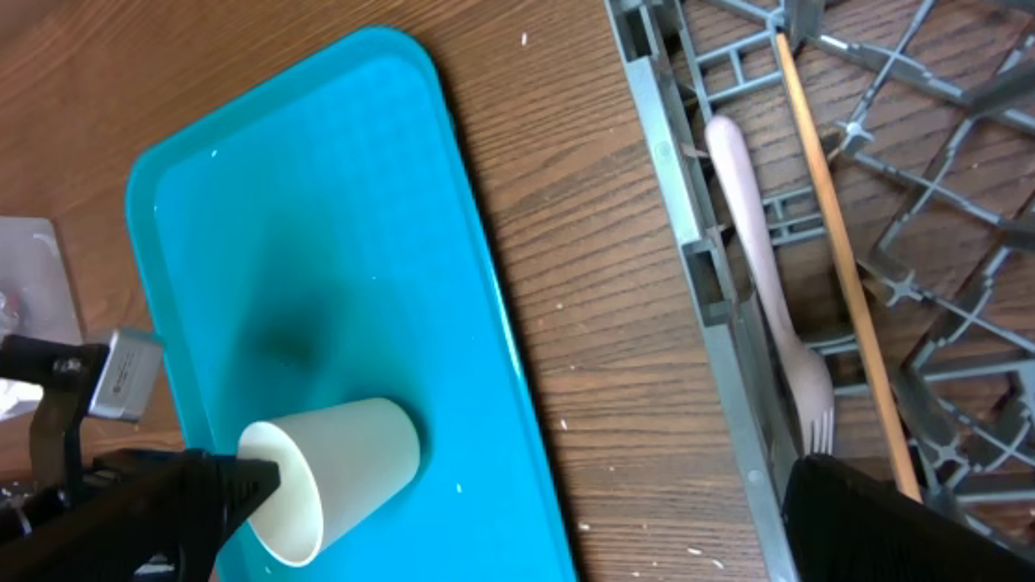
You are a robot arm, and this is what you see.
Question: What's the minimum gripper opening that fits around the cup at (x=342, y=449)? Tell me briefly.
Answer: My estimate is 0.083 meters.

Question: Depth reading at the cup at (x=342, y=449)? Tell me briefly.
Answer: It's 0.323 meters away.

